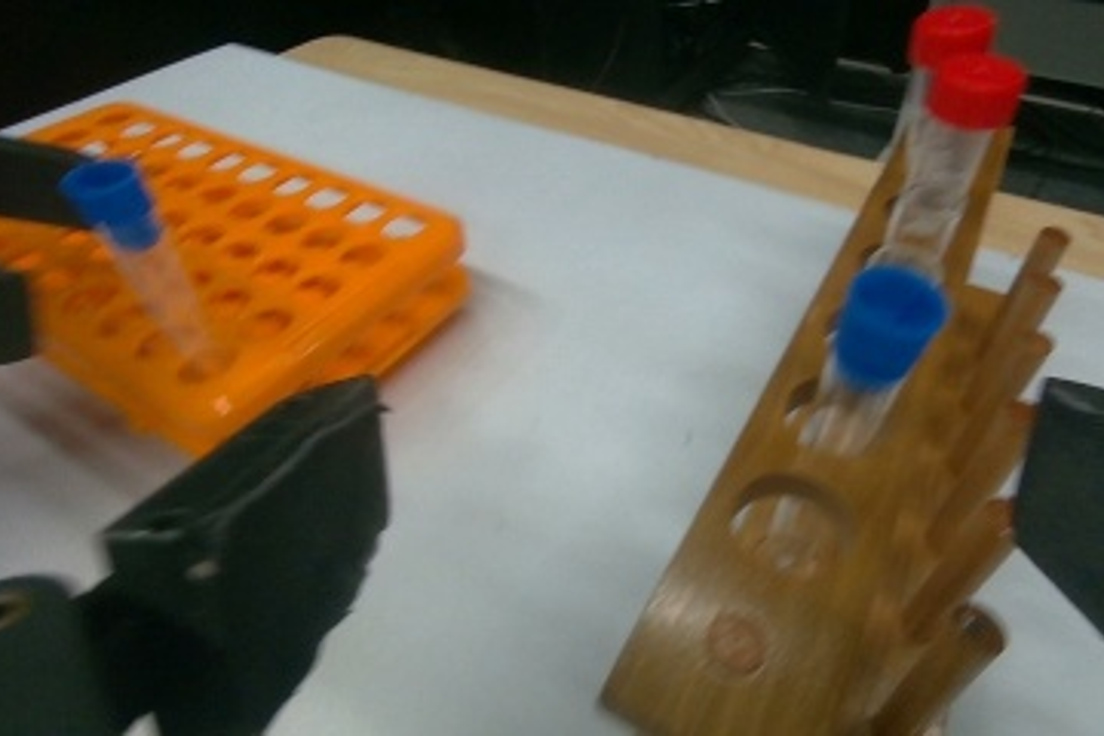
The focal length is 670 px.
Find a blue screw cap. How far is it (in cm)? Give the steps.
Location: (897, 308)
Opposite edges: (843, 379), (918, 274)
Apparent span = sqrt((918 - 843)**2 + (379 - 274)**2) = 129 px
Real span ~ 2.2 cm
Depth = focal length * real span / apparent span = 670 * 2.2 / 129 = 11.4 cm
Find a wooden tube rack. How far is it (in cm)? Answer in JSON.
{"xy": [811, 633], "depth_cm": 11.2}
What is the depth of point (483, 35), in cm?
149.7
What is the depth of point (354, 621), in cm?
20.1
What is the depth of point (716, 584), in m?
0.118
